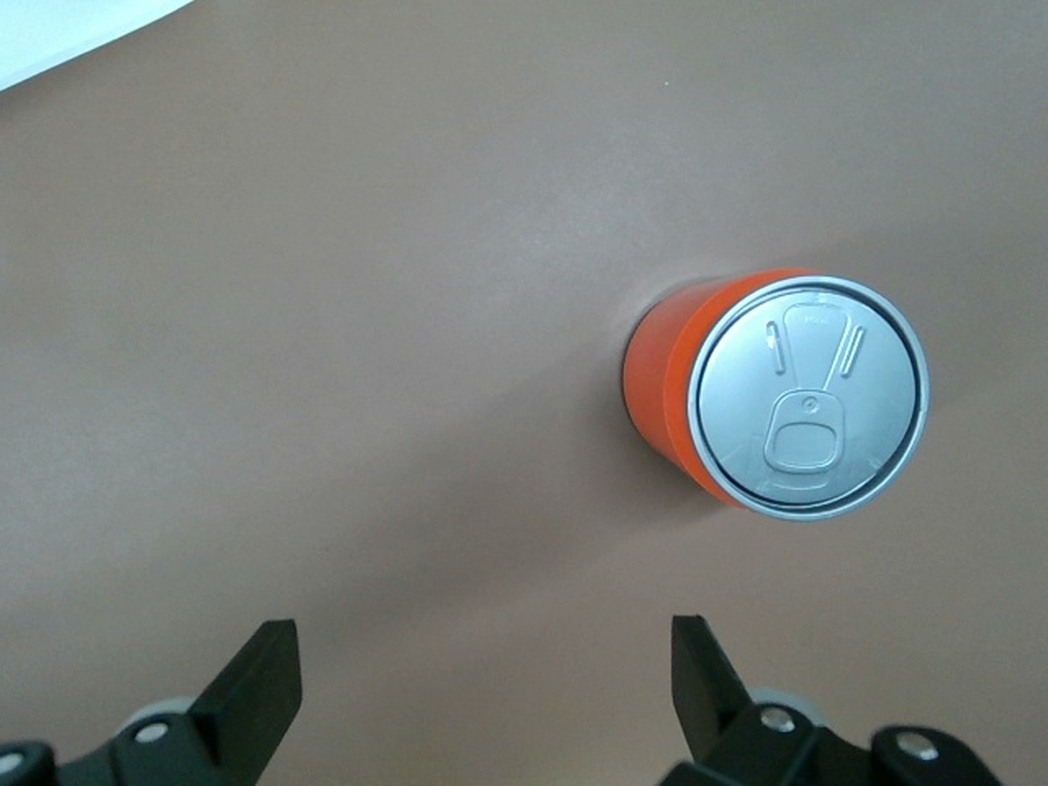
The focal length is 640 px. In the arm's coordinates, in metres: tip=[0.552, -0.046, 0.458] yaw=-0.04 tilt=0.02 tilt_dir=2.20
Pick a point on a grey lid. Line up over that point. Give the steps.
Grey lid: at (809, 377)
Going straight down, the gripper lands at: (517, 408)
Gap right in the picture ≈ 0.199 m
Gap up in the picture ≈ 0.044 m
Picture right, in the arm's axes = (cos(yaw), sin(yaw)) = (cos(-0.04), sin(-0.04)) = (0.999, -0.040)
Picture up, in the arm's axes = (-sin(yaw), cos(yaw)) = (0.040, 0.999)
Move = gap right · picture right + gap up · picture up = 0.199 · (0.999, -0.040) + 0.044 · (0.040, 0.999) = (0.201, 0.036) m
New position = tip + move = (0.552, -0.046) + (0.201, 0.036) = (0.753, -0.010) m
Distance to move = √(0.201² + 0.036²) = 0.204 m
Lined up before the move (within 0.02 m)? 0.204 ≥ 0.02, so no
